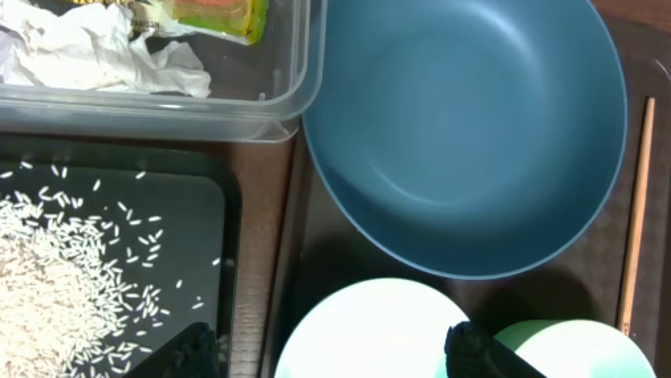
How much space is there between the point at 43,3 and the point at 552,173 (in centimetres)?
31.7

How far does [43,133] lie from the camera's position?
0.779ft

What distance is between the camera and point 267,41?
260 mm

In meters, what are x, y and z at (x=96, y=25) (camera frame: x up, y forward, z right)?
(0.082, 0.215, -0.121)

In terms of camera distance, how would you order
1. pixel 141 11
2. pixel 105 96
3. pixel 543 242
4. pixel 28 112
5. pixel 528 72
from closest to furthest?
pixel 105 96, pixel 28 112, pixel 141 11, pixel 543 242, pixel 528 72

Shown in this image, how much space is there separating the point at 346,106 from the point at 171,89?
10.5cm

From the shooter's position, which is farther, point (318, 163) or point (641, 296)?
point (641, 296)

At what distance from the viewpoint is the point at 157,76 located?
0.234 m

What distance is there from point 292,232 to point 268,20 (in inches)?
5.11

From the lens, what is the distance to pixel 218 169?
26.0 centimetres

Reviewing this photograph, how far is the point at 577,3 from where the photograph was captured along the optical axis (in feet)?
0.875

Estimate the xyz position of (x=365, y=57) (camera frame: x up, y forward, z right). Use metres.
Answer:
(0.086, 0.283, 0.019)

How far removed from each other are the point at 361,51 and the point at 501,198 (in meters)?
0.136

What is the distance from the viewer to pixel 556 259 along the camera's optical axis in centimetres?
30.6

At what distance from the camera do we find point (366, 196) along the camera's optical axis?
0.273 m

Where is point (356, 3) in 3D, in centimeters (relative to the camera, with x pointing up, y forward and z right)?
(10.9, 25.3, 1.2)

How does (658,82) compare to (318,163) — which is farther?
(658,82)

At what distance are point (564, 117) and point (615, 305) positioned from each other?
0.475ft

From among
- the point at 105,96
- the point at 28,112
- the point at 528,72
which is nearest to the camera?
the point at 105,96

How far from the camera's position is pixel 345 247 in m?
0.275

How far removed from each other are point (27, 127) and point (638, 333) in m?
0.424

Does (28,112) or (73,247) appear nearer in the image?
(28,112)

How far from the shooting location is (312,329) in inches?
10.34
